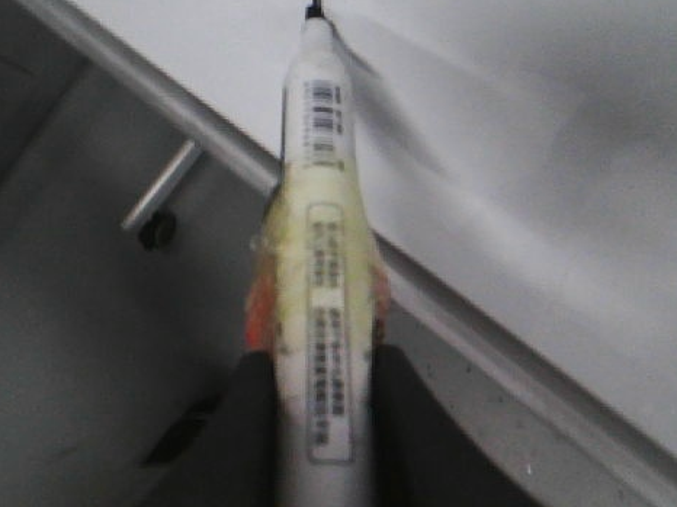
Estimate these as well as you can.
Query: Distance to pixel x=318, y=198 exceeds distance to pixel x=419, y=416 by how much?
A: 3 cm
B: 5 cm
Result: A
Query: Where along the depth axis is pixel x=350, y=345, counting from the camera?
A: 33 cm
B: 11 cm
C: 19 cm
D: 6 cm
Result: B
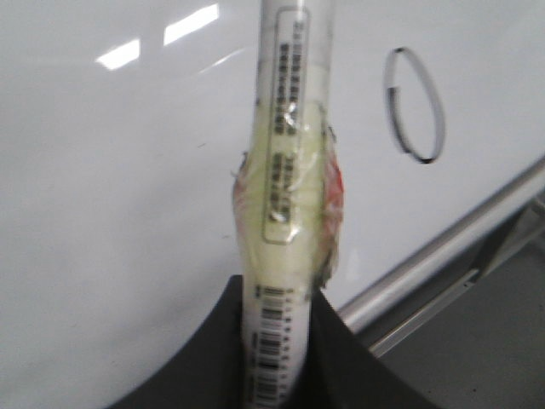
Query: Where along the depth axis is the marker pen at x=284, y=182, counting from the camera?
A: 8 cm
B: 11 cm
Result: A
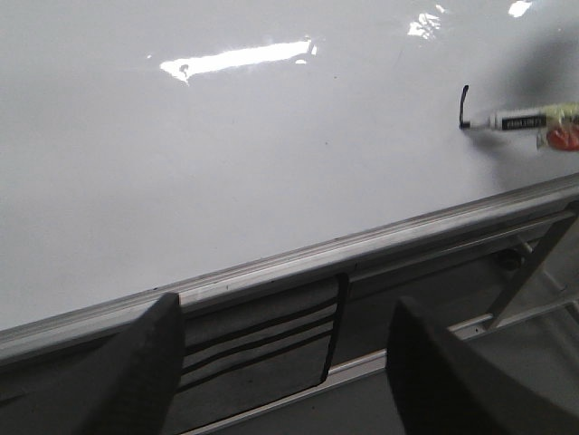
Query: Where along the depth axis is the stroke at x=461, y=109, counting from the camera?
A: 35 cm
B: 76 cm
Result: A
